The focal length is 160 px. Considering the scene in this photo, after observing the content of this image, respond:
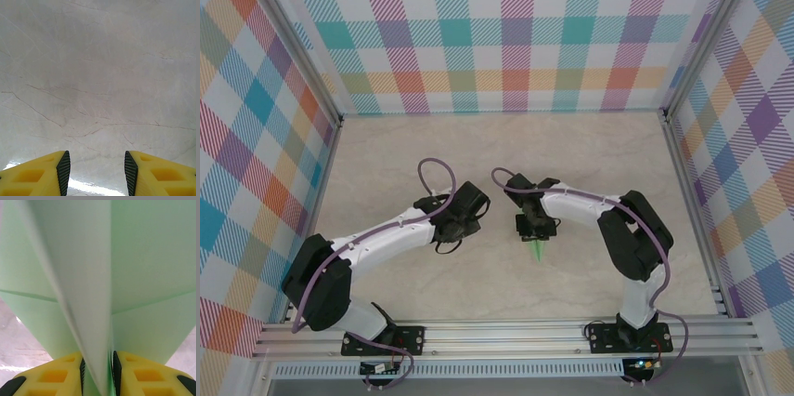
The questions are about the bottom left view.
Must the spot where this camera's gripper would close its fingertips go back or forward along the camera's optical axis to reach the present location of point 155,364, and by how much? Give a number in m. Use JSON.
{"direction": "back", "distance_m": 0.021}

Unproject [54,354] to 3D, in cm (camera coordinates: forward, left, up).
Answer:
(10.1, 2.7, -3.6)

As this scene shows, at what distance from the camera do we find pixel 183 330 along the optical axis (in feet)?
0.305

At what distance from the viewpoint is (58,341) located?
0.097 meters

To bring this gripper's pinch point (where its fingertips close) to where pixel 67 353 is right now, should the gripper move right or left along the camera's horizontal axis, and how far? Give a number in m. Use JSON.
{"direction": "left", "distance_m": 0.020}

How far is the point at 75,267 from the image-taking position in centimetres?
7.8

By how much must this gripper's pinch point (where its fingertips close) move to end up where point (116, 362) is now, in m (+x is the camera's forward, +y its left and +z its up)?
(-0.014, -0.008, 0.003)

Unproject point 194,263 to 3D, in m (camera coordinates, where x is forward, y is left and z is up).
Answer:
(0.079, -0.048, 0.017)

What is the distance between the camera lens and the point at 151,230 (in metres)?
0.075

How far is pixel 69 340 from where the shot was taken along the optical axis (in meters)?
0.096

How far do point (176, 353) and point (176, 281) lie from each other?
0.047 metres

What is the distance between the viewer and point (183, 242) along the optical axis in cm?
7.6

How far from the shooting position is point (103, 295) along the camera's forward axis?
0.085 m

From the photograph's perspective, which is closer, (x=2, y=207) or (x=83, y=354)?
(x=2, y=207)

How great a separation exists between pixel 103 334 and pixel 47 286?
0.040m

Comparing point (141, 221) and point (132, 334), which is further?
point (132, 334)

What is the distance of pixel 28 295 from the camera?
86 mm

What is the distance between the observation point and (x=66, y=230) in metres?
0.073

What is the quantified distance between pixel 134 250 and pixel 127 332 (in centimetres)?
4.7

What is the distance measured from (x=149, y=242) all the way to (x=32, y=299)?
6.7cm

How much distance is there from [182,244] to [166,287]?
22mm

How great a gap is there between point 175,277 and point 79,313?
53 millimetres

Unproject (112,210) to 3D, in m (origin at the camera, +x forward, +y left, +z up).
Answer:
(0.072, -0.007, 0.040)

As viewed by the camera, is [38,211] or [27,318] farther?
[27,318]

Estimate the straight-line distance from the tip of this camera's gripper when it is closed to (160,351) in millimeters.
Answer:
38
